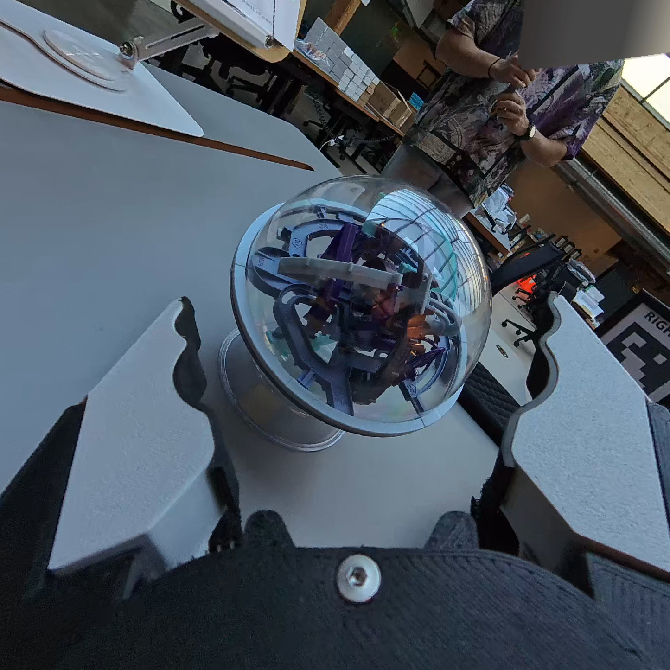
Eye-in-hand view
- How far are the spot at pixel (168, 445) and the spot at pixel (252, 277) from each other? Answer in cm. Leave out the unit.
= 14.1
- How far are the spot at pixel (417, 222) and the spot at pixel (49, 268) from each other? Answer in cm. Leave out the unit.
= 21.0
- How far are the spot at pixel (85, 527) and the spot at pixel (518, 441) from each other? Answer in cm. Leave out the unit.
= 7.6
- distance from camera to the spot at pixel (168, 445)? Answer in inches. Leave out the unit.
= 3.0
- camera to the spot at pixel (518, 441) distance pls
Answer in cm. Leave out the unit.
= 7.1
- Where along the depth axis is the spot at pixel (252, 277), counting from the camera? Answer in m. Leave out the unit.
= 0.207
